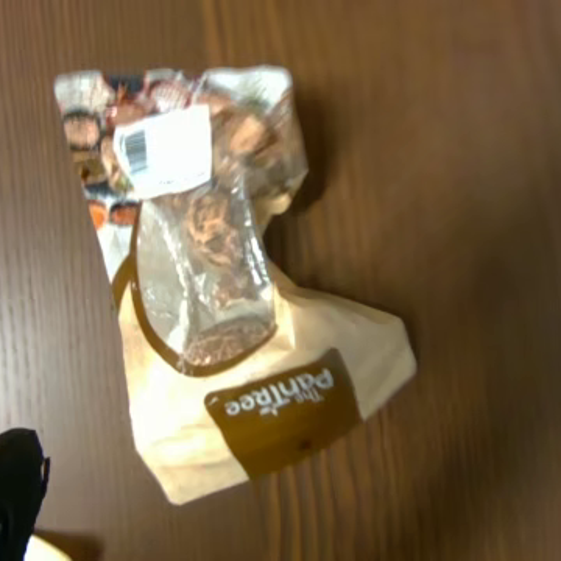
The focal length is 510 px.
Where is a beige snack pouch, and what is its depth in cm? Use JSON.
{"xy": [268, 363], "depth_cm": 23.7}
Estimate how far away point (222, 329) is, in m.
0.245
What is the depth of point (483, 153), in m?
0.313
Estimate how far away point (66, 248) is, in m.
0.268
